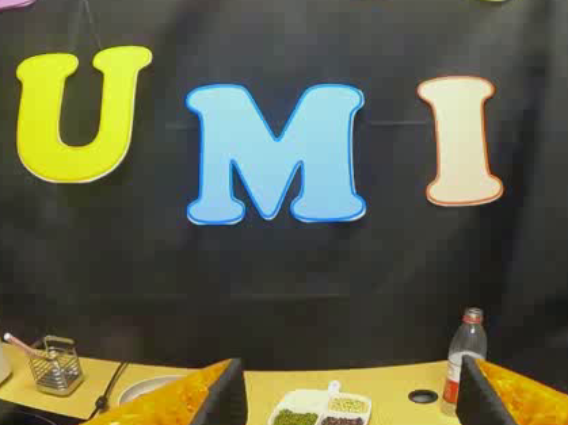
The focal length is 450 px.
Query: What's the distance to the slim bottle located at (x=462, y=345) from the camera position? [centimetres]
Result: I'd say 61.3 cm.
Query: What's the distance to the spot at (x=369, y=316) from the camera position? [centimetres]
Result: I'd say 84.9 cm.
Query: What's the distance to the spot at (x=11, y=136) from the camera position? [centimetres]
Result: I'd say 81.4 cm.
